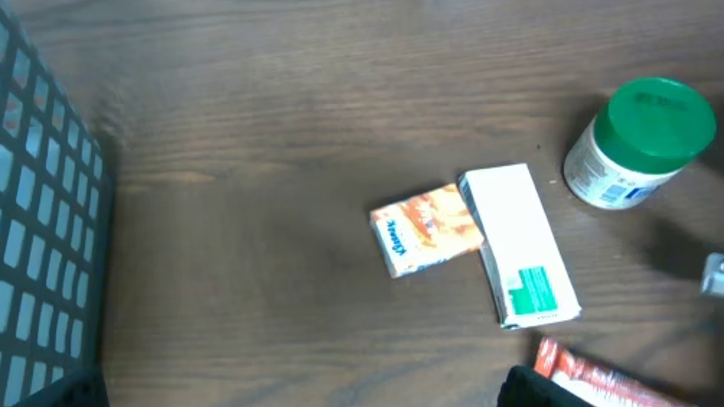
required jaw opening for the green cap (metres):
0.06
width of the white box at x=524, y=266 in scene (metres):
0.05
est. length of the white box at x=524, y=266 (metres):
0.12
